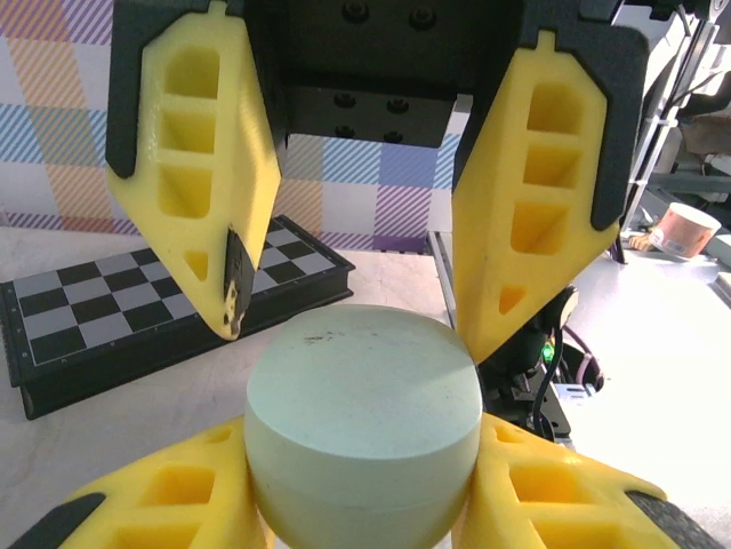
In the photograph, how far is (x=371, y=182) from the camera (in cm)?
71.3

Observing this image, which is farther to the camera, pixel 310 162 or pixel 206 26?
pixel 310 162

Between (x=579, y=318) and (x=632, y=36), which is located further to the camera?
(x=579, y=318)

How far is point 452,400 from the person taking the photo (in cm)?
6.8

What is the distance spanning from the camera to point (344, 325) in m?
0.084

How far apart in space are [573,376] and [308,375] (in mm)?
485

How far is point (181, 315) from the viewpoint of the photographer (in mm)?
453

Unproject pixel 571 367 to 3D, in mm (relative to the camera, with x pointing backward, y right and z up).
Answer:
(-490, 234, -101)

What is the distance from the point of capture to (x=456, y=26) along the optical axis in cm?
10.8

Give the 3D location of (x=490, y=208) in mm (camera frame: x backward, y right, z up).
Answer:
(-88, 26, 13)

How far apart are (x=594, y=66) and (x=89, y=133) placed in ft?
2.512

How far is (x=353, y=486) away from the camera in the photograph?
0.058 metres

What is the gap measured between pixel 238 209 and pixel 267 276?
17.37 inches

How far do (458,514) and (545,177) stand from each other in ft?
0.219

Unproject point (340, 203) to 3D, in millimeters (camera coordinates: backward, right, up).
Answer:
(-729, -29, 118)

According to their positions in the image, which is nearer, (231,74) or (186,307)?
(231,74)

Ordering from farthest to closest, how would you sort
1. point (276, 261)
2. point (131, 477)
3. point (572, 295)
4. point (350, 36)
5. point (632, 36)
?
1. point (276, 261)
2. point (572, 295)
3. point (350, 36)
4. point (632, 36)
5. point (131, 477)

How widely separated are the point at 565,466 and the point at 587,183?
52 millimetres

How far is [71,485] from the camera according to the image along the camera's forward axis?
33.6 centimetres

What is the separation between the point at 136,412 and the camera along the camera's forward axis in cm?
39.7

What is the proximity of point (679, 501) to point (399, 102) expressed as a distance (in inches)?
16.22

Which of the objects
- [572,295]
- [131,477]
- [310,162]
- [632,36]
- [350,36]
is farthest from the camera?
[310,162]

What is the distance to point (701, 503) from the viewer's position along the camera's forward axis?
36.2cm
